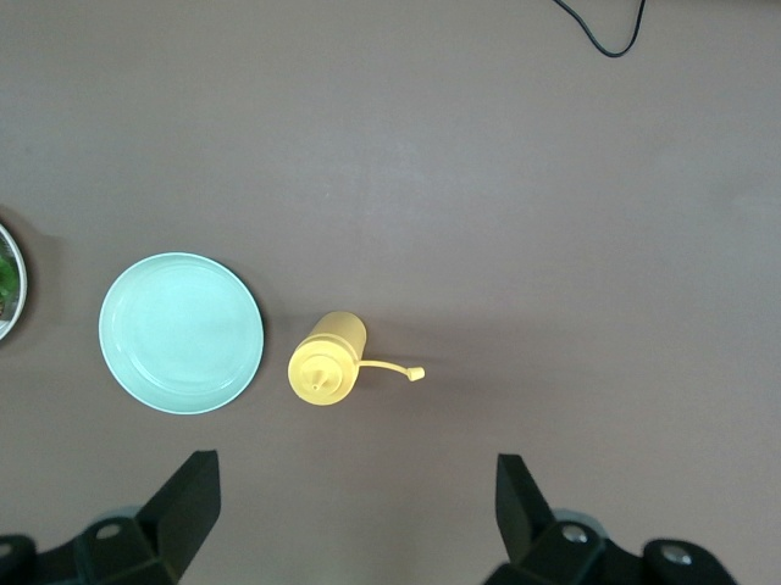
Query: Find which of the yellow squeeze bottle and the mint green plate lies farther from the camera.
A) the yellow squeeze bottle
B) the mint green plate
Result: B
Query: Does the mint green plate measure less than 400 millimeters from side to side?
A) Yes
B) No
Result: A
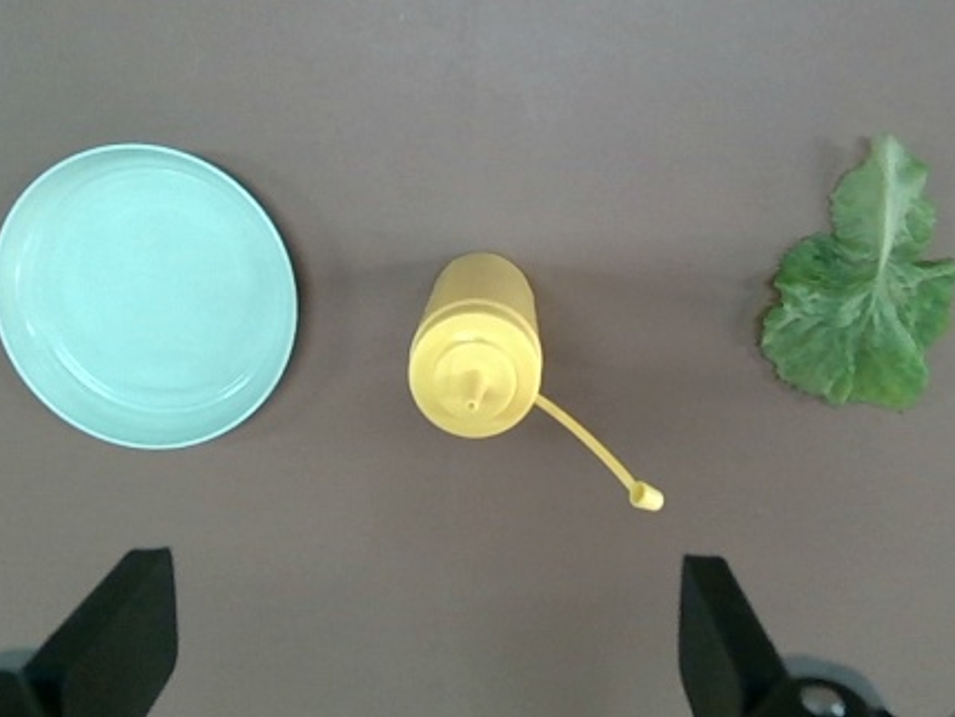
Query: Does the leaf measure less than 210 millimeters from side to side?
A) Yes
B) No
Result: A
